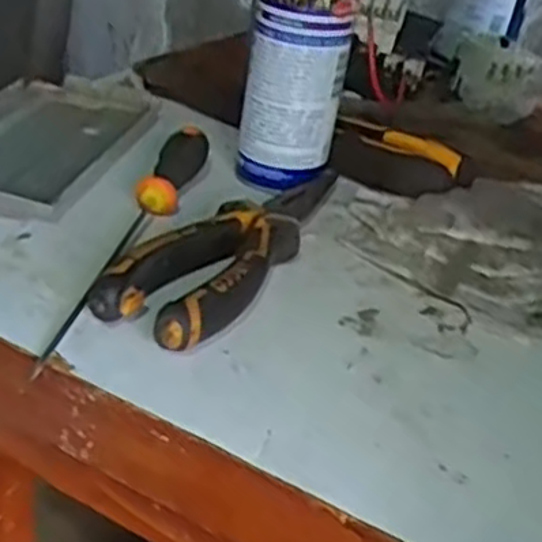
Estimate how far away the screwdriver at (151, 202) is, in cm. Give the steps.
Edges: (200, 128), (36, 377)
Physical span across the view ≈ 14.2 cm
Span in the image = sqrt((200 - 36)^2 + (377 - 128)^2) = 298 px
Focal length ≈ 850 px
Distance from the camera = focal length * physical span / span in the image = 850 * 14.2 / 298 = 40.5 cm
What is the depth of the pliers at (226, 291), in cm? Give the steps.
Edges: (97, 317), (337, 173)
Physical span across the view ≈ 13.5 cm
Span in the image = sqrt((337 - 97)^2 + (317 - 173)^2) = 280 px
Distance from the camera = focal length * physical span / span in the image = 850 * 13.5 / 280 = 41.0 cm
